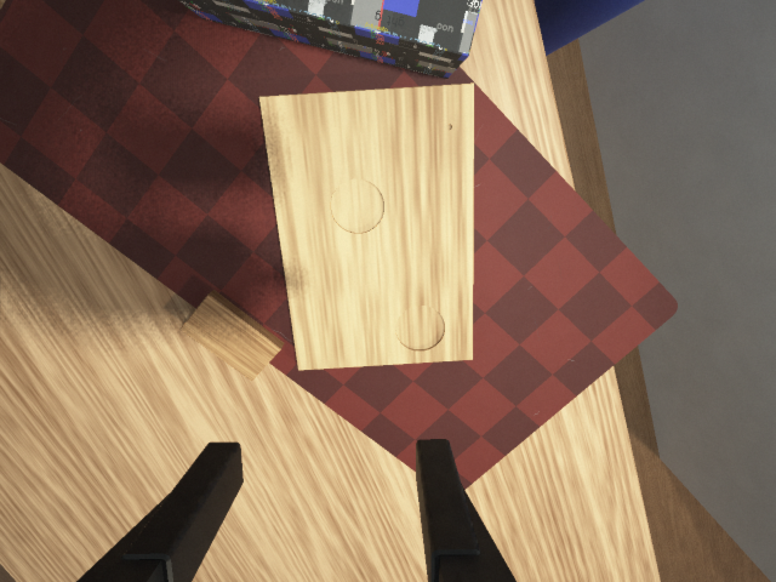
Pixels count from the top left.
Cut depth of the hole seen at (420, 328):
0.003m
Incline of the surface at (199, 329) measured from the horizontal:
0°
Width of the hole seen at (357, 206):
0.042m
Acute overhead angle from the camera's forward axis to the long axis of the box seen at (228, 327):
45°
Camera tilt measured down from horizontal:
71°
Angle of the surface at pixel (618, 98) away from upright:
0°
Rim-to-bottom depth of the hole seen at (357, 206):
0.004m
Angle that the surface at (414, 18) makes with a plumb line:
90°
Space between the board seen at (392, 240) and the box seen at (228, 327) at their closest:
0.011m
